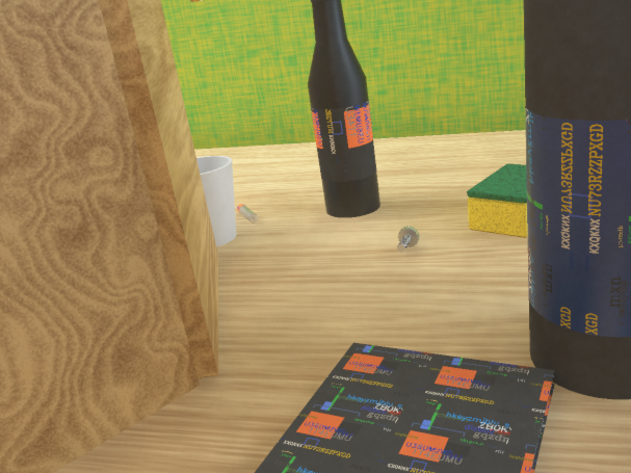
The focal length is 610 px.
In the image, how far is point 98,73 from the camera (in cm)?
32.4

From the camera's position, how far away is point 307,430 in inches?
12.95

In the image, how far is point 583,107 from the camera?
27.5cm

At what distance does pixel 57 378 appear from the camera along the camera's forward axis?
34.0 cm

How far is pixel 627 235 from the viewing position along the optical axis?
0.947ft

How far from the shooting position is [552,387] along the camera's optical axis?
1.122ft

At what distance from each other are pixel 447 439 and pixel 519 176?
0.336 metres

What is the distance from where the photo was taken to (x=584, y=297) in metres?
0.311

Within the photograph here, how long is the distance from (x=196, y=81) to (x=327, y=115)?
0.532 metres

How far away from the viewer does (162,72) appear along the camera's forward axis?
0.424 meters

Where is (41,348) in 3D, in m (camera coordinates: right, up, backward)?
(-0.142, -0.058, -0.331)

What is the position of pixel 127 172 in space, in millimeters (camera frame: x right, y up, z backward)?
(-102, 35, -344)

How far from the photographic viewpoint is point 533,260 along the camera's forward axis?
337mm

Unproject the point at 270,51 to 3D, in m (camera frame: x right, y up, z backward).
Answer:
(-0.072, 0.303, -1.011)
